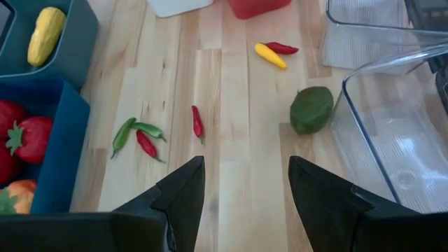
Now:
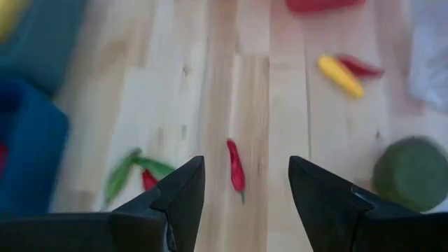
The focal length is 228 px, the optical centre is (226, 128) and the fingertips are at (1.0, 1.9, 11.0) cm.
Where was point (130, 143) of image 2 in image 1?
[129, 115]
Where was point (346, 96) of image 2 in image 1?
[275, 69]
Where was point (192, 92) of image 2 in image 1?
[169, 79]
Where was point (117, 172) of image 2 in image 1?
[121, 134]
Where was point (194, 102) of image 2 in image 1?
[170, 85]
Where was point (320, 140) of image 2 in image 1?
[256, 100]
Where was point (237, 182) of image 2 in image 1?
[198, 132]
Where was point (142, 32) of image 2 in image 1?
[134, 43]
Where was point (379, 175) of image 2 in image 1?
[291, 115]
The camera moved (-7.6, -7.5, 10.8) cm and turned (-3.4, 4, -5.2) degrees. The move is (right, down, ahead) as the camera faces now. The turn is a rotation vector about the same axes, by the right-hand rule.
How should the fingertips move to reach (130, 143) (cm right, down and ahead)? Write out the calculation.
Match in image 1: (129, 115)
Lens distortion: small
With the camera's turn undone = (129, 115) rotated by (3.4, -4, 5.2) degrees = (111, 91)
Shift in y = 91 - 143 = -52 px
Pixels from centre = 91 - 128 = -37 px
Depth = (focal length × move down - pixels from centre × move ahead) / shift = (228 × (-7.5) - (-37) × 10.8) / (-52) = (-1710 - (-399.6)) / (-52) = -1310.4 / (-52) = 25.2 cm
Right of the camera = (x - centre x) × depth / focal length = (130 - 226) × 25.2 / 228 = -10.6 cm
Down from the camera = (y - centre y) × depth / focal length = (143 - 128) × 25.2 / 228 = 1.7 cm
Offset = (right, down, depth) - fingertips = (-10.6, 1.7, 25.2) - (1.0, 1.9, 11.0) = (-11.6, -0.2, 14.2) cm
Between the fingers? no
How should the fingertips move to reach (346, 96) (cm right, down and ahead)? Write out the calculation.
Match in image 1: (275, 69)
Lens distortion: small
With the camera's turn undone = (275, 69) rotated by (3.4, -4, 5.2) degrees = (265, 59)
Shift in x = 265 - 346 = -81 px
Pixels from centre = 265 - 226 = 39 px
Depth = (focal length × move right - pixels from centre × move ahead) / shift = (228 × (-7.6) - 39 × 10.8) / (-81) = (-1732.8 - 421.2) / (-81) = -2154 / (-81) = 26.6 cm
Right of the camera ≈ 14.3 cm
Down from the camera ≈ -3.8 cm
Offset = (right, down, depth) - fingertips = (14.3, -3.8, 26.6) - (1.0, 1.9, 11.0) = (13.3, -5.7, 15.6) cm
Between the fingers? no
